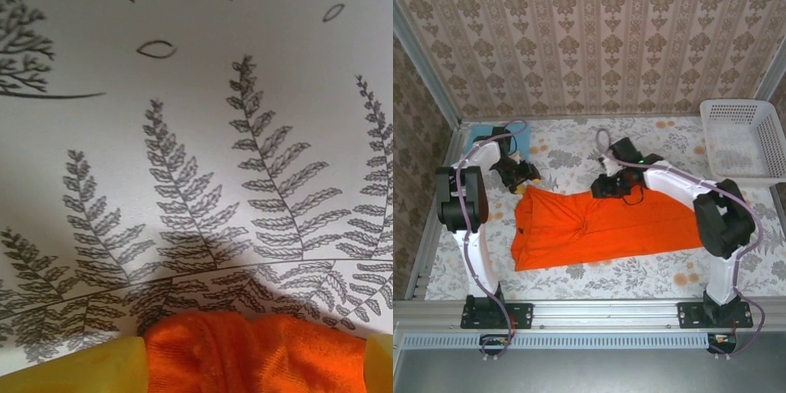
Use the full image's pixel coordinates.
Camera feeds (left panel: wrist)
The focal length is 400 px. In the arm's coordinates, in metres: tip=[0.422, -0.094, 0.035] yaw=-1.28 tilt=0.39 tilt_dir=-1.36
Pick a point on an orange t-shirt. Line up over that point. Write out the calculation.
Orange t-shirt: pixel (246, 385)
Where the gripper would land: (235, 314)
Error right in the picture ≈ -0.001 m
Error up in the picture ≈ -0.017 m
Picture right, in the arm's axes = (cos(yaw), sin(yaw)) = (cos(-1.28), sin(-1.28)) = (0.287, -0.958)
Picture up, in the arm's axes = (-sin(yaw), cos(yaw)) = (0.958, 0.287)
Move = error right × picture right + error up × picture up = -0.001 × (0.287, -0.958) + (-0.017) × (0.958, 0.287) = (-0.017, -0.004) m
New position = tip + move = (0.422, -0.094) + (-0.017, -0.004) = (0.405, -0.098) m
Length of the move = √((-0.017)² + (-0.004)²) = 0.017 m
Already lined up (within 0.02 m)? 0.017 < 0.02, so yes
